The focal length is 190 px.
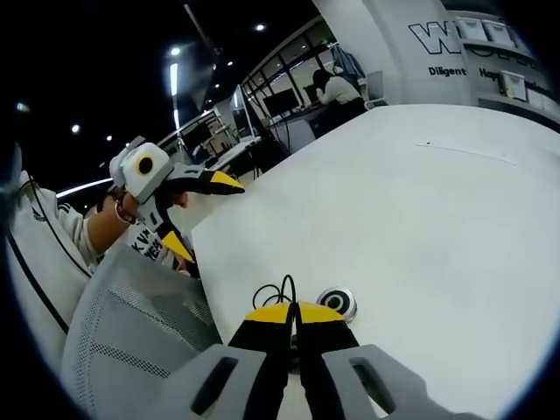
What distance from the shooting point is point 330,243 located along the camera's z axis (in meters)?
0.263

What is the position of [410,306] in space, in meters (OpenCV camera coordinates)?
(0.123, 0.092, 0.139)

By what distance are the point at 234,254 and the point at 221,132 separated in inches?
171.07

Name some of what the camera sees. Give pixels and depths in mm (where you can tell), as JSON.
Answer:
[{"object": "wheel", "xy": [336, 302], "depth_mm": 167}, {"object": "ring", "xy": [277, 293]}]

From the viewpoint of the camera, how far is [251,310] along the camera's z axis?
0.226 m

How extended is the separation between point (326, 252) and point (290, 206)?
0.167 metres

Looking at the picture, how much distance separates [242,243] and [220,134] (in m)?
4.459

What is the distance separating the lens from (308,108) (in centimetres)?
223.1

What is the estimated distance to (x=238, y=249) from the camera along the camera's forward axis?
0.355m

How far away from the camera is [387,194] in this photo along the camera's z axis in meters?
0.285

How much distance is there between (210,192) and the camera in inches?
9.38

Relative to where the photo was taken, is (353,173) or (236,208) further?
(236,208)

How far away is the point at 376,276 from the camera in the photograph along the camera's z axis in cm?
18.7

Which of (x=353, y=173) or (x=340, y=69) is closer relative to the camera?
(x=353, y=173)

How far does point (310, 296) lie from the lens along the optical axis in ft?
0.684

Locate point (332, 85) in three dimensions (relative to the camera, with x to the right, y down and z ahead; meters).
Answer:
(0.514, -1.474, 1.682)

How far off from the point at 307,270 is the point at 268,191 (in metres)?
0.320

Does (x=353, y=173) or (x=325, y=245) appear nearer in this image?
(x=325, y=245)
